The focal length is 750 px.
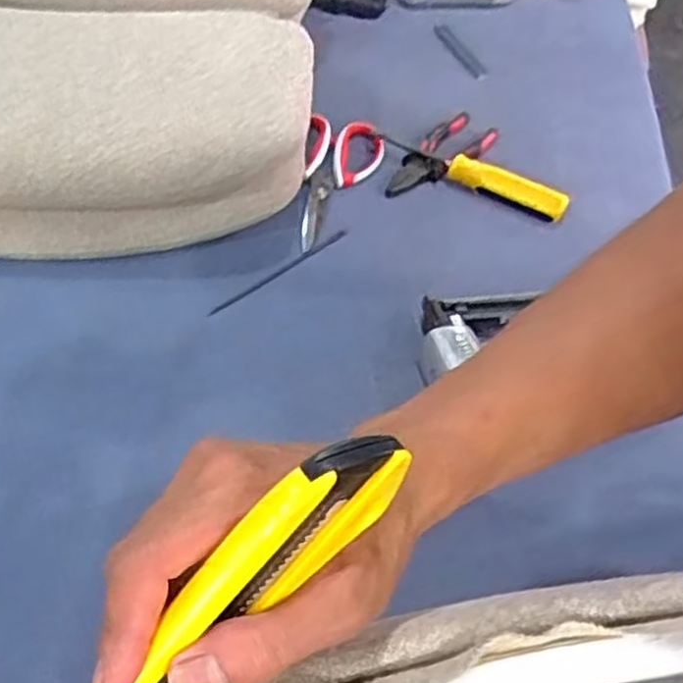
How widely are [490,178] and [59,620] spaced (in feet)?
1.896

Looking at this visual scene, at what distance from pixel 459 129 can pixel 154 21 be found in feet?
1.092

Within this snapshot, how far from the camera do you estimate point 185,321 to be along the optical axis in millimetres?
638

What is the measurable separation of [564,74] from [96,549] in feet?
2.442

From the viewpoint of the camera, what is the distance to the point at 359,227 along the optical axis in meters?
0.743

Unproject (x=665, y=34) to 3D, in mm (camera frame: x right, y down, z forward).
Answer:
(866, -842, 2504)

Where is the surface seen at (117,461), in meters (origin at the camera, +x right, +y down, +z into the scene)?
(-0.169, 0.091, 0.536)

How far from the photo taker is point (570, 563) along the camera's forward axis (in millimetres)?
570

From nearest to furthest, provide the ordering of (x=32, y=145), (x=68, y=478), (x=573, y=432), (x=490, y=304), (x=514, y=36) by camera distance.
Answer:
(x=573, y=432), (x=68, y=478), (x=32, y=145), (x=490, y=304), (x=514, y=36)

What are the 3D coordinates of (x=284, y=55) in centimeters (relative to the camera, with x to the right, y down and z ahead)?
(-5.8, -24.0, 68.1)

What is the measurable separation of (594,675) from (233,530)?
165mm

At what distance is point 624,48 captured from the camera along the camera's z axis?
98.9cm

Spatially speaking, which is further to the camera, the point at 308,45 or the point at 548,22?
the point at 548,22

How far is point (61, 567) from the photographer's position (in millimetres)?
482

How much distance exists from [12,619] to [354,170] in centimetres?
53.4

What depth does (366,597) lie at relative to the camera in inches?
9.60

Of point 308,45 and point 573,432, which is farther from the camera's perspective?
point 308,45

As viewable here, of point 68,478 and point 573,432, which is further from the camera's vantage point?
point 68,478

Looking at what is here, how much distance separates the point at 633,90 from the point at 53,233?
25.59 inches

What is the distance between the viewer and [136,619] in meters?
0.216

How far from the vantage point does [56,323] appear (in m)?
0.607

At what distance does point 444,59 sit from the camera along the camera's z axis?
946mm

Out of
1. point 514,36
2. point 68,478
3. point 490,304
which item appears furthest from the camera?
point 514,36
